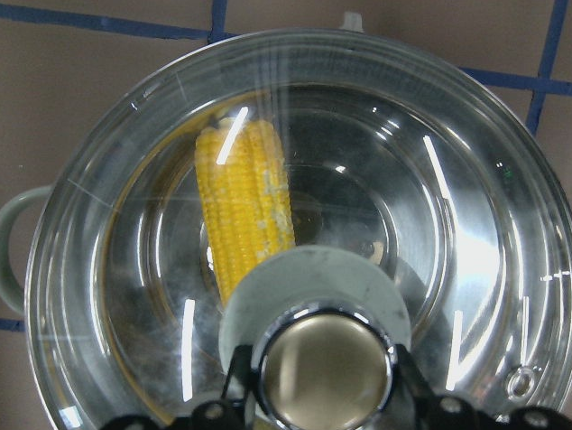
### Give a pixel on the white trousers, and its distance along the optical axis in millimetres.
No white trousers visible

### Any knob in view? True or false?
True

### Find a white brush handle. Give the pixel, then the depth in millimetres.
Can't see any white brush handle

